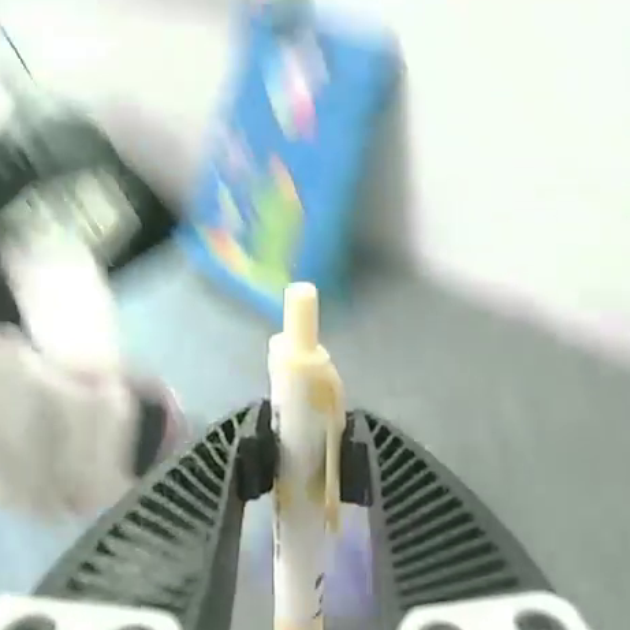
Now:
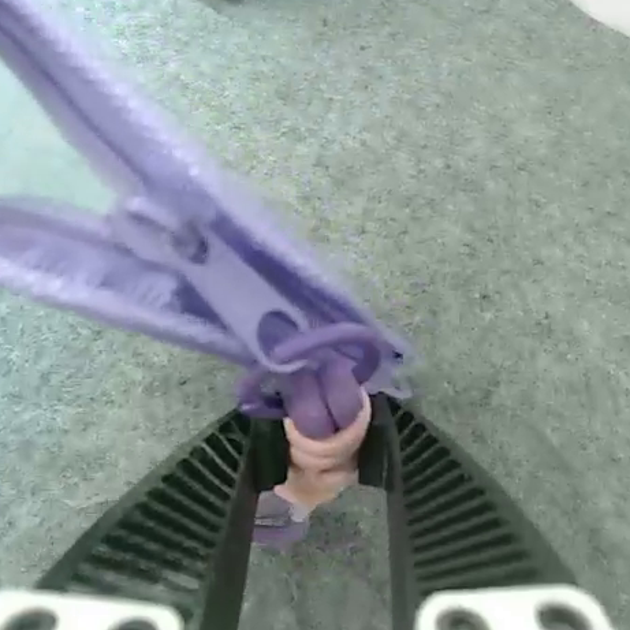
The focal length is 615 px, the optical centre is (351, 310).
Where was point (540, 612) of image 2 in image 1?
on the gripper
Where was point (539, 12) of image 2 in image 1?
[512, 309]
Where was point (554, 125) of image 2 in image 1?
[532, 394]
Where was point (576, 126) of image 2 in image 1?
[548, 393]
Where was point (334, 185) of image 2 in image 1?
hidden
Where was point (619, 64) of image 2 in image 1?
[574, 343]
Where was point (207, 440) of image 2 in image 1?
on the gripper
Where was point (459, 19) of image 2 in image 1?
[457, 320]
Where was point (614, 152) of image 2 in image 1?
[577, 411]
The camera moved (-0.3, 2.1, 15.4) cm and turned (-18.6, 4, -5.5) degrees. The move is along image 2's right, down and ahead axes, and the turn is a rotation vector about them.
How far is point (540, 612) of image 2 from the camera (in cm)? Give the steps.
Same point in image 1: it moves with the camera, so can't triangulate
Estimated depth ≈ 7.3 cm
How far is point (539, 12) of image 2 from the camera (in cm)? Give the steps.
Same point in image 1: (512, 309)
Lens distortion: small
Without the rotation = (512, 309) rotated by (18.6, -4, 5.5) degrees = (483, 118)
Parallax in y = 118 - 12 = 106 px
Pixels from centre = 118 - 310 = -192 px
Depth = (focal length · move down - pixels from centre · move ahead) / parallax = (615 · 2.1 - (-192) · 15.4) / 106 = (1291.5 - (-2956.8)) / 106 = 4248.3 / 106 = 40.1 cm
